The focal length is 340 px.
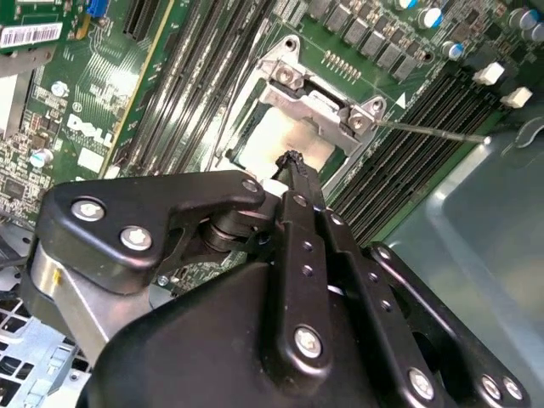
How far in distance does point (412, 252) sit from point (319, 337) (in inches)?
6.01

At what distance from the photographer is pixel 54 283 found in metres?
0.074

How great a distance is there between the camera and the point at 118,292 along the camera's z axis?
0.233ft

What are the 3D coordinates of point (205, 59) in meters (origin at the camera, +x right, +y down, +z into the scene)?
(-0.033, -0.072, 0.169)

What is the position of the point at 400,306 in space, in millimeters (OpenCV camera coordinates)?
(44, 35, 113)

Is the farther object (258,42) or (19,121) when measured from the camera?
(19,121)

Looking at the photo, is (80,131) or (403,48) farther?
(80,131)

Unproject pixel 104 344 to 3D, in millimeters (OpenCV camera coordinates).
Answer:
(-32, 27, 63)

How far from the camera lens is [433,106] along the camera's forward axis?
180mm

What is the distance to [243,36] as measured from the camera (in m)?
0.164

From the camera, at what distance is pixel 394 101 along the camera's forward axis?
0.180m

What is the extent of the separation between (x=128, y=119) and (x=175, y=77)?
1.31 inches

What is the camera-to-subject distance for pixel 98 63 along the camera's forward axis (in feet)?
0.567

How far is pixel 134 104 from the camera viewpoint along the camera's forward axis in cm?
15.5

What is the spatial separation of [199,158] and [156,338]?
0.488ft

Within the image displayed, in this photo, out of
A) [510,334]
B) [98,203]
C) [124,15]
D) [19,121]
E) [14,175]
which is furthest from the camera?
[14,175]

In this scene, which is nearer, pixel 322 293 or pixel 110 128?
pixel 322 293

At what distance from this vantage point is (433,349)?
0.331ft

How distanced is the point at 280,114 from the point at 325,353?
0.136 meters

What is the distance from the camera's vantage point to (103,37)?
6.56 inches

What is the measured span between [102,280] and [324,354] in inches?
1.85

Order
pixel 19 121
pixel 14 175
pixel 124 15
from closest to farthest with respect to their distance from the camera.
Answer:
pixel 124 15 < pixel 19 121 < pixel 14 175

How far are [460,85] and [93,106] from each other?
195 millimetres
